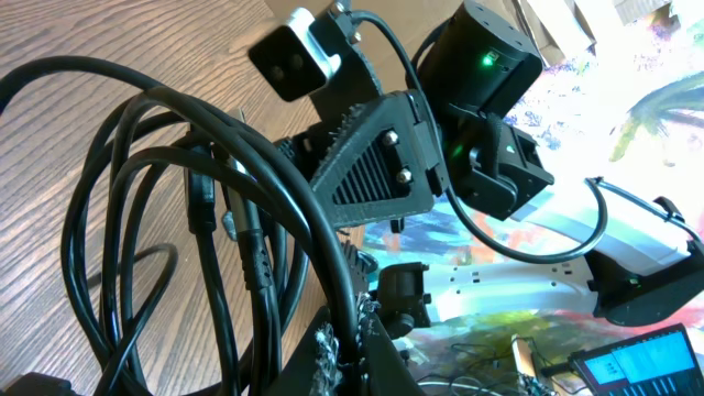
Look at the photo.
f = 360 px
Operator: From where this photo was taken, how far away is the spot at (29, 333)?
Robot: 273 mm
Operator: Depth reading at the spot at (193, 376)?
Robot: 359 mm
Operator: What's the camera-distance offset of the spot at (374, 270) beyond the spot at (18, 334)?
Robot: 397 mm
Operator: For this image, determine the depth of the spot at (439, 113).
Robot: 265 mm
Operator: Let me know the depth of the spot at (604, 56).
Robot: 797 mm
Operator: What's the depth of the spot at (516, 356) in this frame?
Robot: 1362 mm
